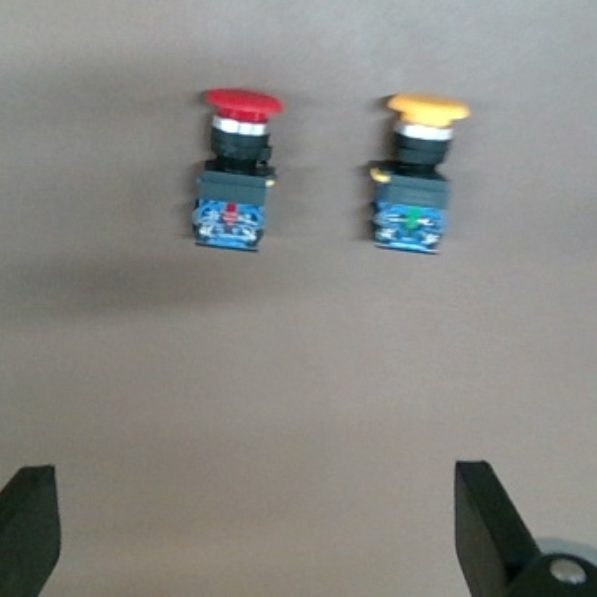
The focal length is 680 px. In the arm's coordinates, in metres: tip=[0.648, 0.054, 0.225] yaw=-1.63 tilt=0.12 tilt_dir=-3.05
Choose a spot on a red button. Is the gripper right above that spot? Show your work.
Red button: pixel (245, 105)
Going straight down, the gripper lands at: (269, 247)
Error right in the image ≈ -0.010 m
Error up in the image ≈ 0.079 m
Image right, in the arm's axes = (cos(yaw), sin(yaw)) = (cos(-1.63), sin(-1.63)) = (-0.059, -0.998)
Image up, in the arm's axes = (-sin(yaw), cos(yaw)) = (0.998, -0.059)
Move = error right × image right + error up × image up = -0.010 × (-0.059, -0.998) + 0.079 × (0.998, -0.059) = (0.079, 0.005) m
New position = tip + move = (0.648, 0.054) + (0.079, 0.005) = (0.727, 0.059) m
Length of the move = √(0.079² + 0.005²) = 0.079 m
Lined up (within 0.02 m)? 0.079 ≥ 0.02, so no
